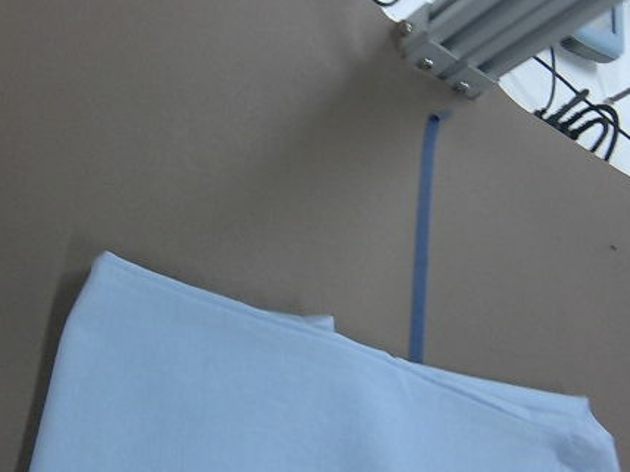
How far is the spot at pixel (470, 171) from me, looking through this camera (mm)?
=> About 447mm
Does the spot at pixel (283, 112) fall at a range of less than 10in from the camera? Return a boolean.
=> False
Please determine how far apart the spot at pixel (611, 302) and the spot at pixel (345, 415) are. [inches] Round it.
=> About 10in
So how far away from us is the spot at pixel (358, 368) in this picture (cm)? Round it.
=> About 34cm
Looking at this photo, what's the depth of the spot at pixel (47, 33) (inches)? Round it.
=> About 12in
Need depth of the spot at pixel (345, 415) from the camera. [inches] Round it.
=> About 13in
